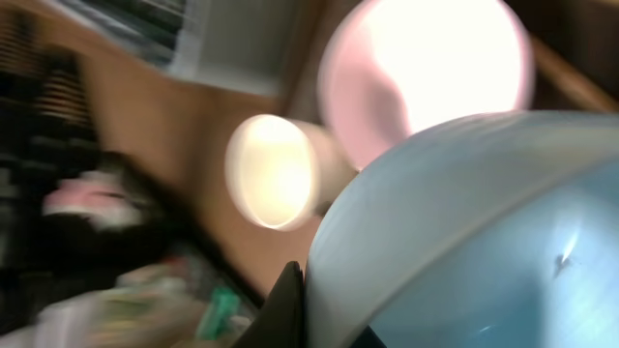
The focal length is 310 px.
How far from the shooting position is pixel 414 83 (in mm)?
224

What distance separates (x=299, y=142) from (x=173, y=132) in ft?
0.961

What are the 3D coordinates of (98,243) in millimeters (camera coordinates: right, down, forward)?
(-236, 80, 353)

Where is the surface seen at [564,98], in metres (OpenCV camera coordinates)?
(0.147, -0.042, 0.177)

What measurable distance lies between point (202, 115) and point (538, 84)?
332mm

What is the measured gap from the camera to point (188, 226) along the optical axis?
42.6cm

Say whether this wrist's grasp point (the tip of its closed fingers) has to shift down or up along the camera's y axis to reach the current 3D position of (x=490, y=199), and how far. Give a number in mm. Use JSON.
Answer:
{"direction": "up", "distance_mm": 30}

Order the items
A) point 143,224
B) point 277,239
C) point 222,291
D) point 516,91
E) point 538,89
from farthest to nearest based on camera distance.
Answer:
point 143,224 > point 222,291 > point 277,239 > point 538,89 > point 516,91

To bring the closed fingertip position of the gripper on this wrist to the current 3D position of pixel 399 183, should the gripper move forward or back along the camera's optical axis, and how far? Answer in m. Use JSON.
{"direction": "back", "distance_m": 0.019}

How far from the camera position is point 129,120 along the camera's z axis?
50.3 cm

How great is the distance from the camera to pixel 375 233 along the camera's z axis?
71 millimetres

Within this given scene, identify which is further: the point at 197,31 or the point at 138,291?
the point at 138,291

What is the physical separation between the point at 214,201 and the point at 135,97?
0.232 m

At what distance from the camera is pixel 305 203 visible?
0.197m

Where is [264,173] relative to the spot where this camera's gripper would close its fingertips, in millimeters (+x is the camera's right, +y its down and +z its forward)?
(-30, -34, 132)

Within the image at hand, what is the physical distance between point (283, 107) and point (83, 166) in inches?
6.55

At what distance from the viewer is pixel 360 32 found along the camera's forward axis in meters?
0.211

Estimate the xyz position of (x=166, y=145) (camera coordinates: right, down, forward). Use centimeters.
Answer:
(-19.7, -3.8, 44.0)

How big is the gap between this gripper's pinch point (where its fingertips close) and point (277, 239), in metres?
0.238

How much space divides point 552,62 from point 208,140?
0.332 metres

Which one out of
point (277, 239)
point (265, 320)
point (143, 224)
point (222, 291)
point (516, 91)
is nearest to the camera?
point (265, 320)

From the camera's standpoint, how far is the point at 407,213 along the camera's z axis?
6.8 cm

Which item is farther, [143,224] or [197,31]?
[143,224]

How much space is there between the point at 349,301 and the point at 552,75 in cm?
19.2

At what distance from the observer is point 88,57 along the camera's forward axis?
1.883ft

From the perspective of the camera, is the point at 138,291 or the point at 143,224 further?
the point at 143,224

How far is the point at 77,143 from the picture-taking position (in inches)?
8.69
